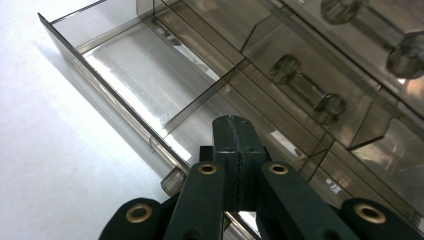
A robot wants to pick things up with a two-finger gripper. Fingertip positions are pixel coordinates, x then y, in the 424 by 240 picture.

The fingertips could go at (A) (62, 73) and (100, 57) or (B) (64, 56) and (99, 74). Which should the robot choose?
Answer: A

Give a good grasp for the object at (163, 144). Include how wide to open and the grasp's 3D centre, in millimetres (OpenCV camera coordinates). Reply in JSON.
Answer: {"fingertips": [[58, 83], [108, 54]], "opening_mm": 32, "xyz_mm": [-73, -30, 124]}

